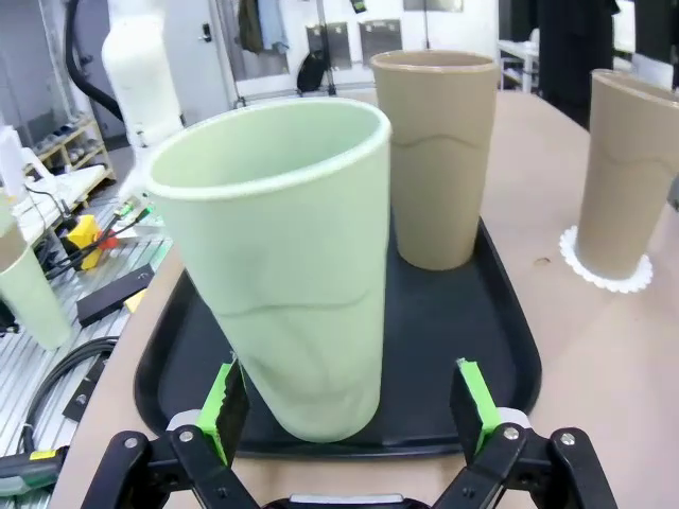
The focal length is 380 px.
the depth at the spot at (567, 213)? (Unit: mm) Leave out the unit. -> 351
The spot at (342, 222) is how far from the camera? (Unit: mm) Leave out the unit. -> 108
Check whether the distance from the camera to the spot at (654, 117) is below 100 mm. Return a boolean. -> false
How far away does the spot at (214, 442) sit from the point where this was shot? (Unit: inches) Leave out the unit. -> 3.9
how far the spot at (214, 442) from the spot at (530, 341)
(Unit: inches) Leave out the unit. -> 7.7
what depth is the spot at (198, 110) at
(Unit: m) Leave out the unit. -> 3.663
